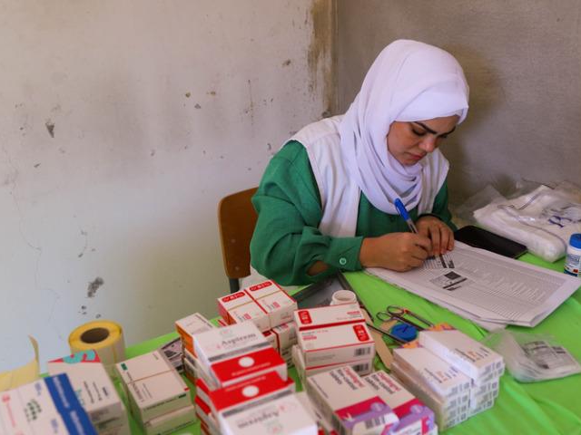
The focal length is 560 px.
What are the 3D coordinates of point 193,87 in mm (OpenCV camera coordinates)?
(-354, -479, 2078)

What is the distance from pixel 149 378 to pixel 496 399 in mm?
568

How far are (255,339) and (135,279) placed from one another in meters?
1.50

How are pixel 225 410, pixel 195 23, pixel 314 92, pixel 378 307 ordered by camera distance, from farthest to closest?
1. pixel 314 92
2. pixel 195 23
3. pixel 378 307
4. pixel 225 410

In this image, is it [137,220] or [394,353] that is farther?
[137,220]

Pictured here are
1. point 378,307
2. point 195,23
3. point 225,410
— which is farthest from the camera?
point 195,23

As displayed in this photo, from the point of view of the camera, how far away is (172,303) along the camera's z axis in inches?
92.0

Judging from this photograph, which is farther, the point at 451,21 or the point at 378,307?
the point at 451,21

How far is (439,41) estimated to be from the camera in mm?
1892

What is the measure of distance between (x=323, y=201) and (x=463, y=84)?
477 millimetres

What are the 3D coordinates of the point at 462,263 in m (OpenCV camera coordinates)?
(0.43, 0.11, 1.38)

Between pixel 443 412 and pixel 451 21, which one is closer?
pixel 443 412

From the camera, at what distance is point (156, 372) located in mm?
908

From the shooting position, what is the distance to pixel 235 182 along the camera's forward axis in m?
2.33

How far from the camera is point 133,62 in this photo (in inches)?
76.2

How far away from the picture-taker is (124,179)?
205 centimetres

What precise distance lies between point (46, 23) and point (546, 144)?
158 cm

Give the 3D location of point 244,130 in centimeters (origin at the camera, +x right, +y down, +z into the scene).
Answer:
(-18, -35, 226)

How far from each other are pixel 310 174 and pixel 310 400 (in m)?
0.78

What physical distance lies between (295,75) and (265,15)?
0.90 ft

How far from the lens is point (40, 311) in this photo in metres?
2.04

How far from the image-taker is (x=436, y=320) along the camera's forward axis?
115 cm

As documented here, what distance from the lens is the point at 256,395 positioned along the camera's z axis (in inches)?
27.6
